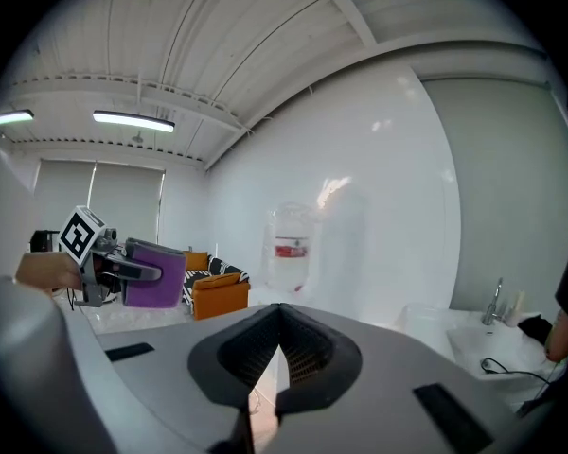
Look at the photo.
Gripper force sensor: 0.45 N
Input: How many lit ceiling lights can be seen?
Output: Two
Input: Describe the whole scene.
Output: A wide-angle view from a gripper shows a bright room with white walls and a white ceiling with exposed beams. On the left, a hand is near another device that has a black-and-white marker cube and is by a purple item, with orange seating further back. On the right there is a white sink with a tap, and part of a person's arm at the edge.
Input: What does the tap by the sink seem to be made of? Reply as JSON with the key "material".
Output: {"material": "metal"}
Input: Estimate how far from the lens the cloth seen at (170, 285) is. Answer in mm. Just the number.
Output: 215
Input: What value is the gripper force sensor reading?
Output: 0.45 N
